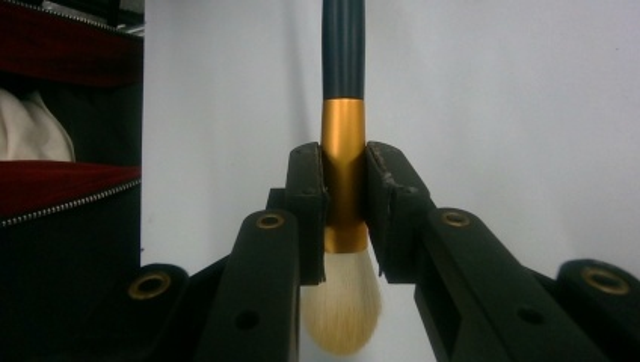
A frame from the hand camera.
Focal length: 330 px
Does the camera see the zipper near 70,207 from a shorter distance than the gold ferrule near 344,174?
no
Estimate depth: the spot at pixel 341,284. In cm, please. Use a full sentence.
Along the camera's viewing axis, the spot at pixel 341,284 is 9.1 cm out.
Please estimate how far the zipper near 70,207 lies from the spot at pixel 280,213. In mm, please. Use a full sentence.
As the crow flies, the zipper near 70,207 to the spot at pixel 280,213 is 214 mm.
